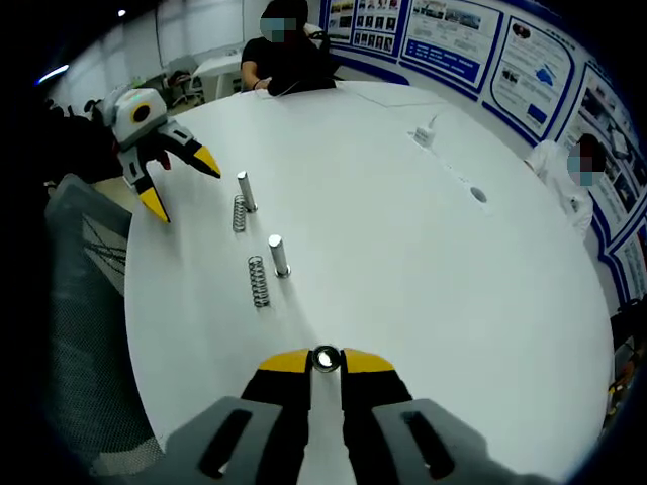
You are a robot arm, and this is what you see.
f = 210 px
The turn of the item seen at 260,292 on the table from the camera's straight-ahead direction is 20°.
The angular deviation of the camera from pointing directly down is 34°.
